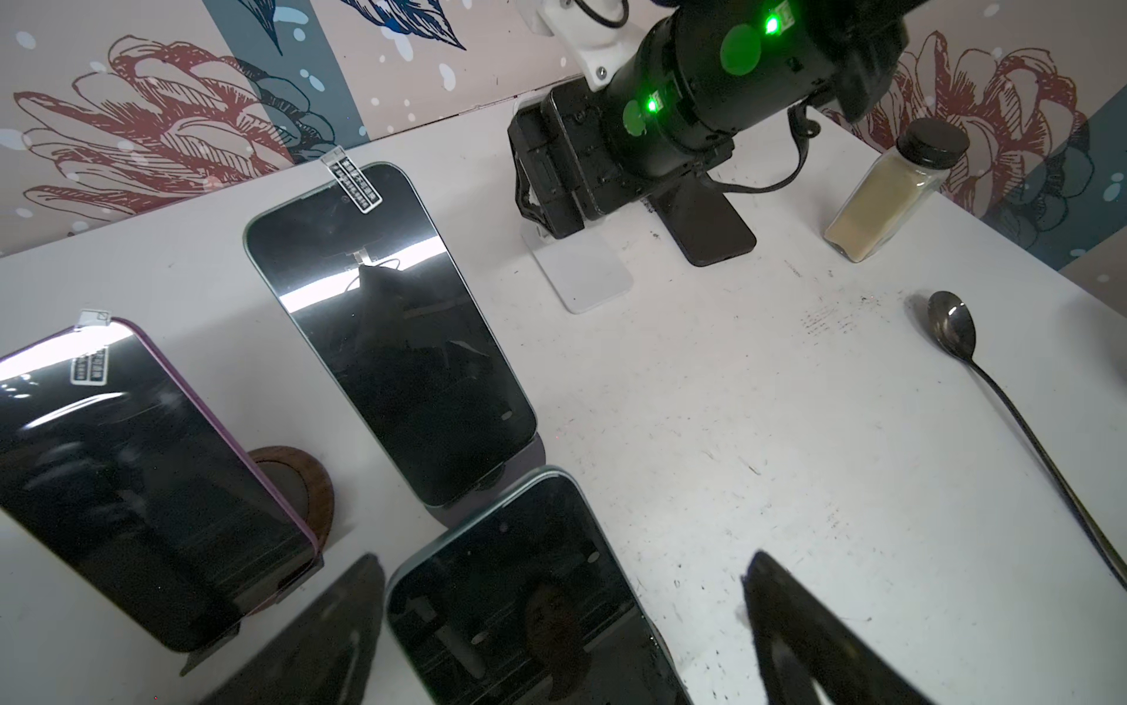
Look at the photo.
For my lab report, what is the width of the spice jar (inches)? 1.9 inches
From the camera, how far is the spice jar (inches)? 12.6 inches
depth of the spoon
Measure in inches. 12.7 inches
